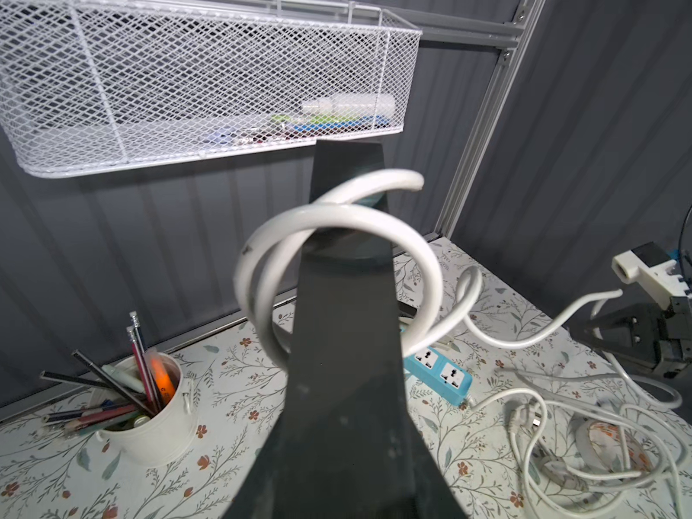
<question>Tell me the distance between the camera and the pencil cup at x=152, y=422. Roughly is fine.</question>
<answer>Measured from the camera, the pencil cup at x=152, y=422 is 318 mm away.</answer>
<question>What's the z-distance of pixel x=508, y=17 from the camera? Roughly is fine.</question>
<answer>Pixel x=508, y=17 is at a depth of 569 mm.</answer>
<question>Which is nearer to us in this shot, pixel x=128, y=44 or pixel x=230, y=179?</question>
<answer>Depth-wise, of pixel x=128, y=44 and pixel x=230, y=179, the nearer is pixel x=128, y=44.</answer>
